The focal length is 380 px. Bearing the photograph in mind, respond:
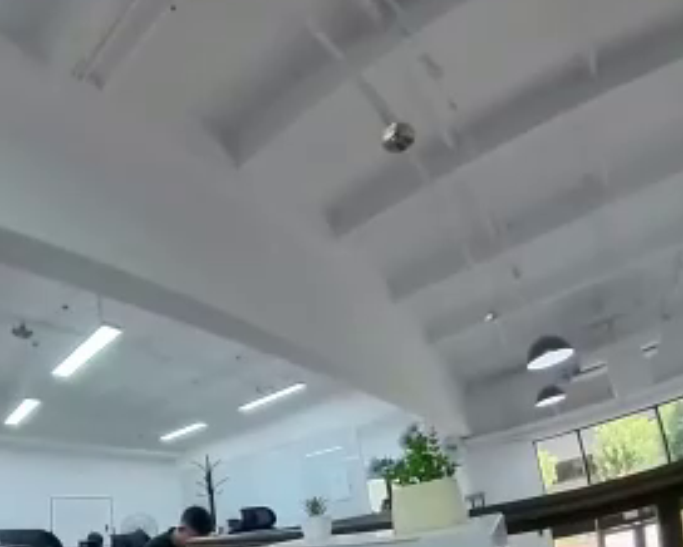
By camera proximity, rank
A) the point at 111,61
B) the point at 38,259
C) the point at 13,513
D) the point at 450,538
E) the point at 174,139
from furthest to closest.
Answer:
the point at 13,513 → the point at 174,139 → the point at 111,61 → the point at 38,259 → the point at 450,538

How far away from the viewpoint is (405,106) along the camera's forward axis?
3182mm

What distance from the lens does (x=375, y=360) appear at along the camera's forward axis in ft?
12.211

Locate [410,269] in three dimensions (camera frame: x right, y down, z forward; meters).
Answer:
(0.812, -0.055, 4.884)

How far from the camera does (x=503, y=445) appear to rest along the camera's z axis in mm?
6245

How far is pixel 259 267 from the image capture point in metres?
2.532

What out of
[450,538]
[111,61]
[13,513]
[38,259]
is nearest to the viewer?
[450,538]

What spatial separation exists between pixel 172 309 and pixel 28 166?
95.8 centimetres

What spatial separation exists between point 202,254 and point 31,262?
3.088 feet

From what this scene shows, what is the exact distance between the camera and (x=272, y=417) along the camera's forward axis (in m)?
5.569

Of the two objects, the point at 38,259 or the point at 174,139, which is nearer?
the point at 38,259

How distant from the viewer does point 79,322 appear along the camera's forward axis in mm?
3545

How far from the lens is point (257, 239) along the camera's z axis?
2684 millimetres

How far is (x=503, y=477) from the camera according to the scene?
19.579 feet

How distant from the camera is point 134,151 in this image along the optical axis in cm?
199.2

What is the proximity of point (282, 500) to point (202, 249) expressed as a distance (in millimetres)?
4376

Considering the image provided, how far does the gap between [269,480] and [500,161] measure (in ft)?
15.913

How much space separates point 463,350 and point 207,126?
4852 mm

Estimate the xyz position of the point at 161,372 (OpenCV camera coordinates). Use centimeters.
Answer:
(-240.9, 128.1, 471.7)

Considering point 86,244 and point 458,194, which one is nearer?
point 86,244

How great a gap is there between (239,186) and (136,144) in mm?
907

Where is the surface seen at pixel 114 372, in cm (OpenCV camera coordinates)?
(-297.3, 120.0, 434.6)

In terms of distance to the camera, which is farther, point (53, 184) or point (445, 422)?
point (445, 422)
